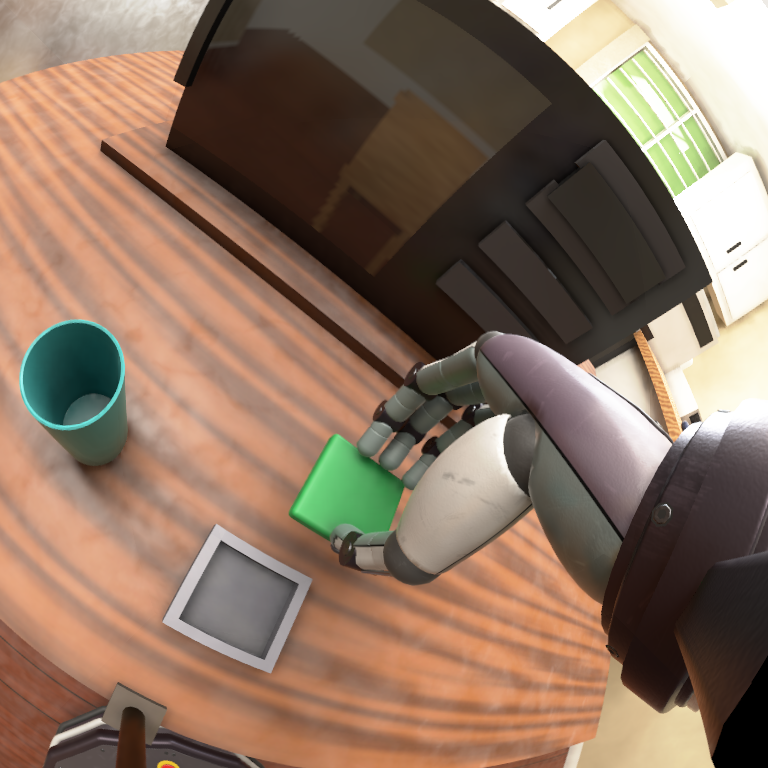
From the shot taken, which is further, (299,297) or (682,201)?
(682,201)

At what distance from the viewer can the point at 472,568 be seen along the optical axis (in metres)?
0.321

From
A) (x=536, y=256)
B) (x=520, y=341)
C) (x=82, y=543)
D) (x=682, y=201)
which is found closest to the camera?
(x=520, y=341)

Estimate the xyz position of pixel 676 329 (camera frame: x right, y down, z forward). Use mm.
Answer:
(1598, -298, 1351)

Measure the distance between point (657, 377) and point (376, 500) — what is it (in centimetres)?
161.3

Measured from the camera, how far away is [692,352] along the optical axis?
1.381 metres

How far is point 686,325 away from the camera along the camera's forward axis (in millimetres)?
1308

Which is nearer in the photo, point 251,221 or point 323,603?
point 323,603

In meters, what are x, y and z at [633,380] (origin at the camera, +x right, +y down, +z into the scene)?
(1.277, -0.018, 1.411)

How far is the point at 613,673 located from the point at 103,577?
261.7 cm

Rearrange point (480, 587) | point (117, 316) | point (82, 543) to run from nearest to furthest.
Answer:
point (82, 543)
point (117, 316)
point (480, 587)

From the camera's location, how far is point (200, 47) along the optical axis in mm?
178

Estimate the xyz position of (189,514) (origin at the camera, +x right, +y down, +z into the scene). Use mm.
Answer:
(-135, 90, 196)

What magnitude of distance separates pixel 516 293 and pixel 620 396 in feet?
0.864

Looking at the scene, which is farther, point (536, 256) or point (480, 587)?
point (480, 587)

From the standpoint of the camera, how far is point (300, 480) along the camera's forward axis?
260 mm

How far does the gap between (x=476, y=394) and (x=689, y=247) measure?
280 millimetres

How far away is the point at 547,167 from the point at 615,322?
17.2 centimetres

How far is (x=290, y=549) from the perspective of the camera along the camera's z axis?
22.8 cm

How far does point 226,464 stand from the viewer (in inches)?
9.03

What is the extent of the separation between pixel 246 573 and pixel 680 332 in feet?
6.947

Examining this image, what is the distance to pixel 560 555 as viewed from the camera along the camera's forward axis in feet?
0.196

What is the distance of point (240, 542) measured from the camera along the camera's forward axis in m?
0.199
